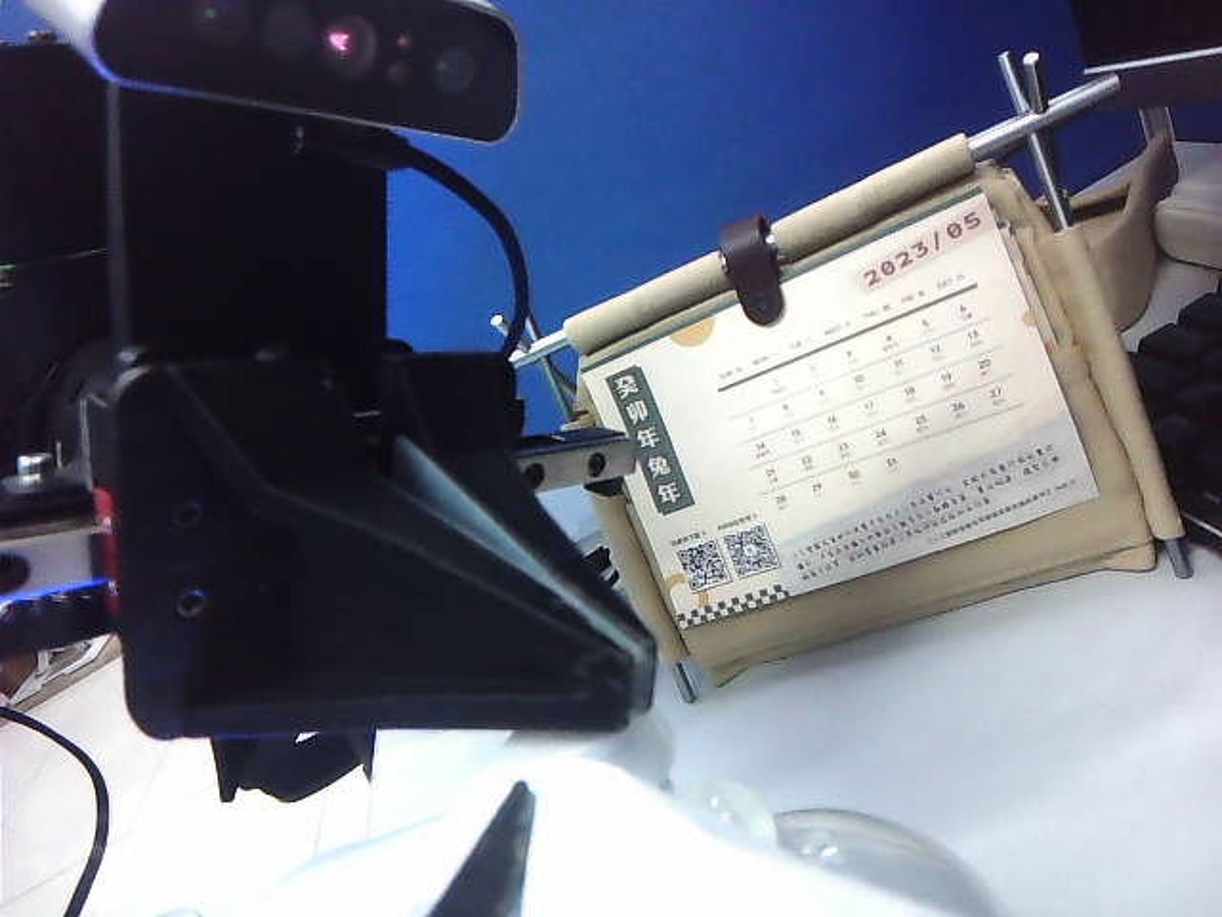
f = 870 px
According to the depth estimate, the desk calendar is 31.3 centimeters from the camera.
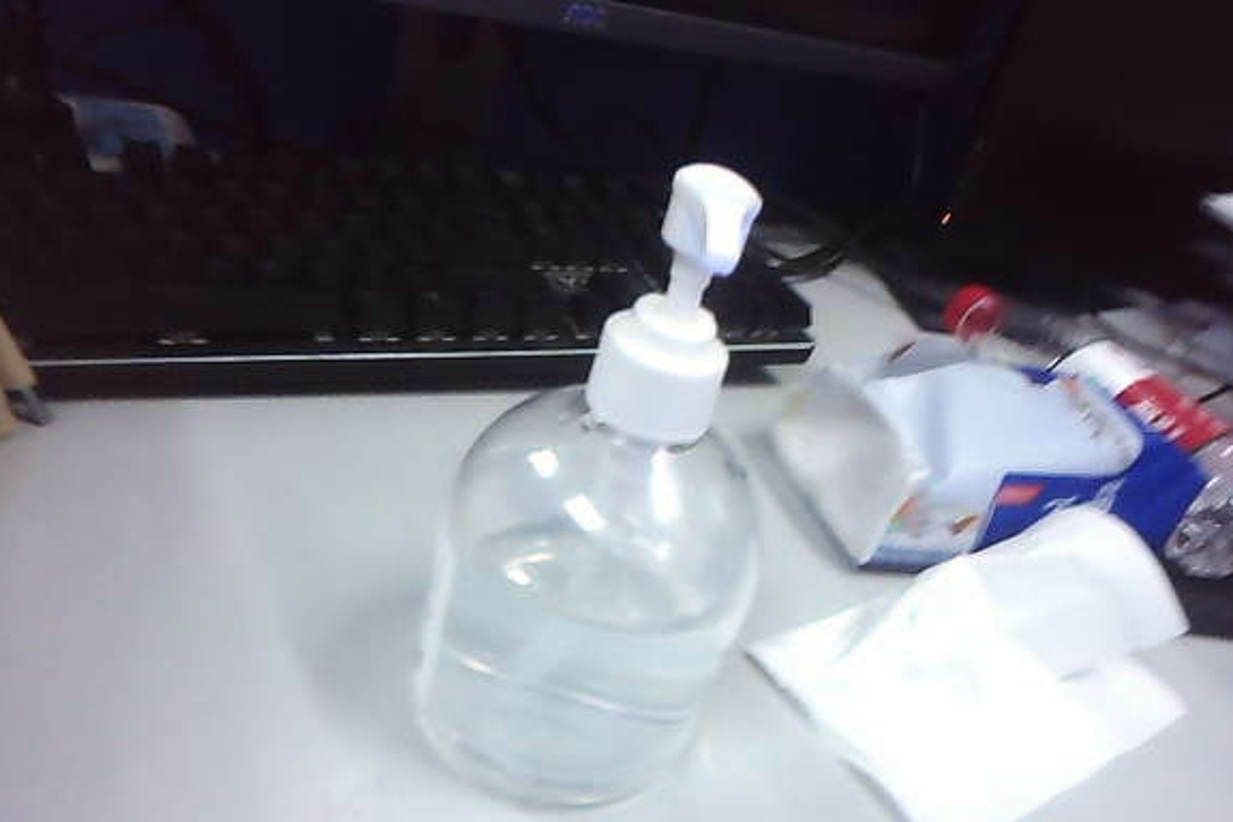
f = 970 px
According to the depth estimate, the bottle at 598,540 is 22.2 centimeters from the camera.
